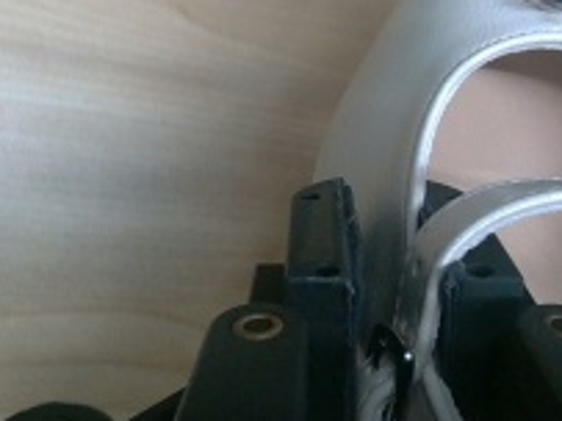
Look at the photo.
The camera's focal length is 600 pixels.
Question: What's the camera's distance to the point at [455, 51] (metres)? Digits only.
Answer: 0.118

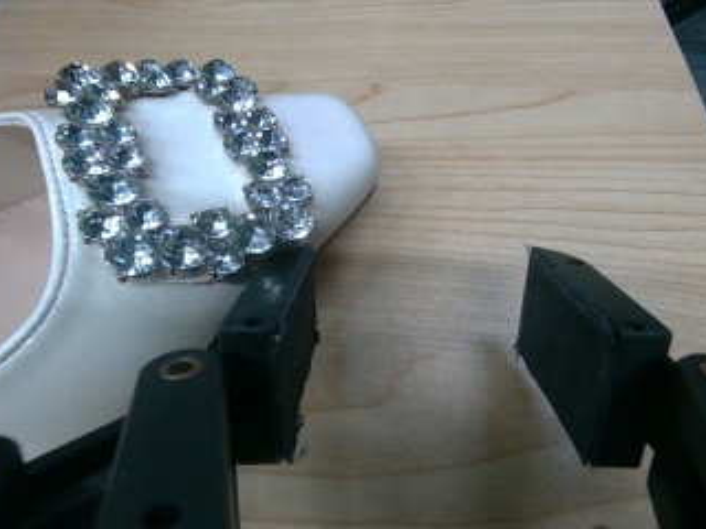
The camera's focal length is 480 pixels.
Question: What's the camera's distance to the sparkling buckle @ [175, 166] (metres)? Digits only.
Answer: 0.103

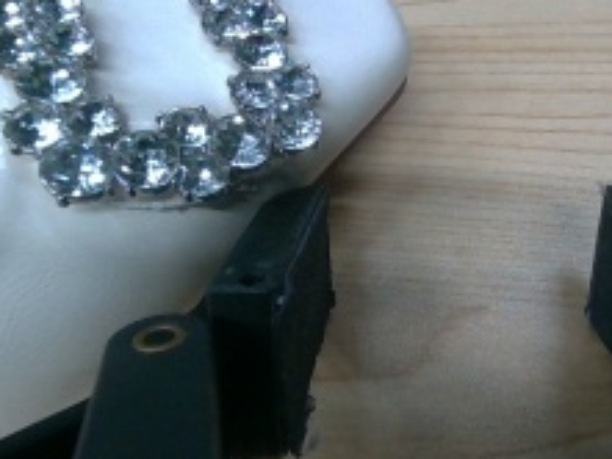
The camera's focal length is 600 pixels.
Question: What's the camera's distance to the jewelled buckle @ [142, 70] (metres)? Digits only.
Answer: 0.099

